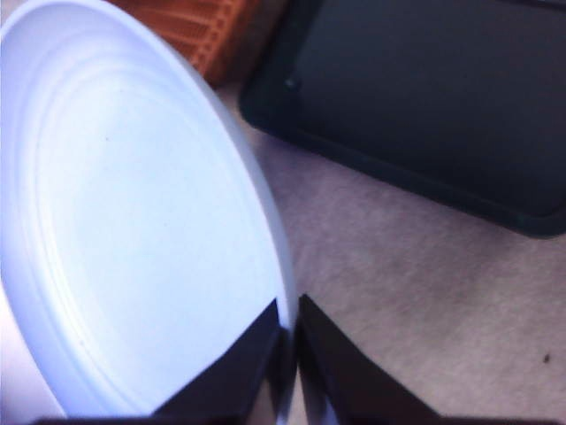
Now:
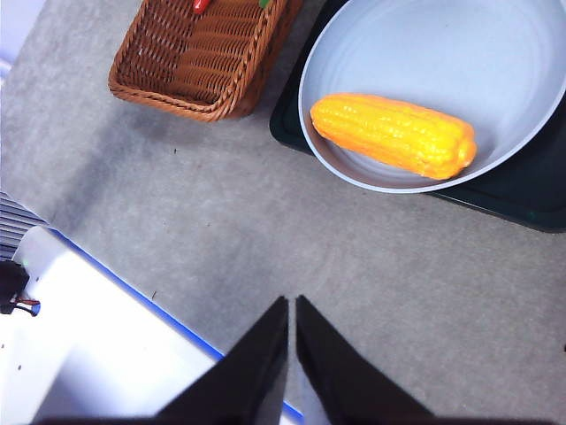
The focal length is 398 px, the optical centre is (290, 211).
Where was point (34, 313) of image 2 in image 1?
out of view
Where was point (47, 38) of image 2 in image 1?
out of view
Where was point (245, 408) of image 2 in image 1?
on the gripper
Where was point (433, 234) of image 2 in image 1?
[418, 234]
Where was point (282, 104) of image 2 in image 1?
[253, 81]
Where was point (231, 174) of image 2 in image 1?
hidden
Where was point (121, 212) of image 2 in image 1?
hidden
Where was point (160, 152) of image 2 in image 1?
hidden
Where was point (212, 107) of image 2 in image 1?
hidden
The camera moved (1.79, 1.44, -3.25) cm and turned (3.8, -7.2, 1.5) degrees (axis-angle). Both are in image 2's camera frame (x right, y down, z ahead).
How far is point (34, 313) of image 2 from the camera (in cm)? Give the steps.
Match in image 1: out of view, so can't triangulate
Estimated depth ≈ 47.8 cm
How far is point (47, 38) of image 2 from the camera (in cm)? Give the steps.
Match in image 1: out of view, so can't triangulate
Estimated depth ≈ 67.9 cm
